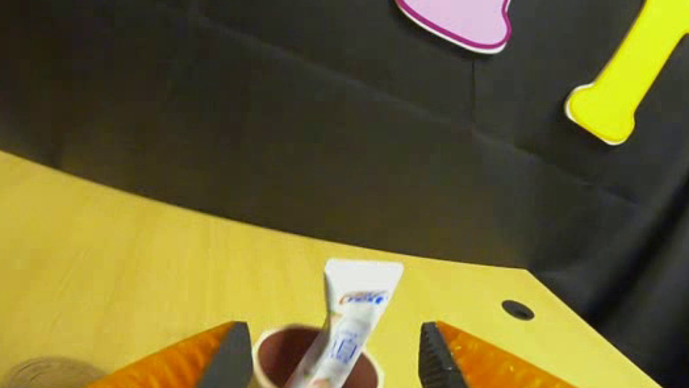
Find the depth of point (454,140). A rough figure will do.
0.49 m
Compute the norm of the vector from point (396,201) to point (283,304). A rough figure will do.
0.22 m
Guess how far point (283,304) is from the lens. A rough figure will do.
0.41 m
